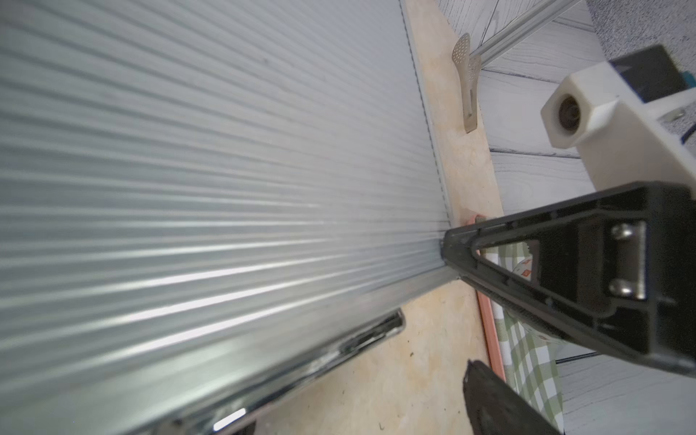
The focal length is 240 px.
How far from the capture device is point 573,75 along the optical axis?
0.126 metres

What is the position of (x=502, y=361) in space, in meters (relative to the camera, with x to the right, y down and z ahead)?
(0.168, 0.143, 0.275)

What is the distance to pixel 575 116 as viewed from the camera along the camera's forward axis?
133 millimetres

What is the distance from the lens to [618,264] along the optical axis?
0.306 feet

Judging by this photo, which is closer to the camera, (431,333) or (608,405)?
(431,333)

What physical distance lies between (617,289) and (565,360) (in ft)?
1.621

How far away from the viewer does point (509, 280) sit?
0.347ft

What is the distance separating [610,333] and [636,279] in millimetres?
21

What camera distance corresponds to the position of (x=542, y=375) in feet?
1.263

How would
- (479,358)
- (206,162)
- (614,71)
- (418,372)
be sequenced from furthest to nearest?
(479,358) > (418,372) > (614,71) > (206,162)

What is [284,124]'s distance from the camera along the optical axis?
7.2cm

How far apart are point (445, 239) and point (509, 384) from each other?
0.256 meters

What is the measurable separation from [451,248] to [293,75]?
3.64 inches

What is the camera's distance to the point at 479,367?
0.083 metres

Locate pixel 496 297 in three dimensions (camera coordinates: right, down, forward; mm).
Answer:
(69, 32, 118)

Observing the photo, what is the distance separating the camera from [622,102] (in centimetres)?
11.2

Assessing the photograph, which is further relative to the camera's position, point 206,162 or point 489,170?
point 489,170
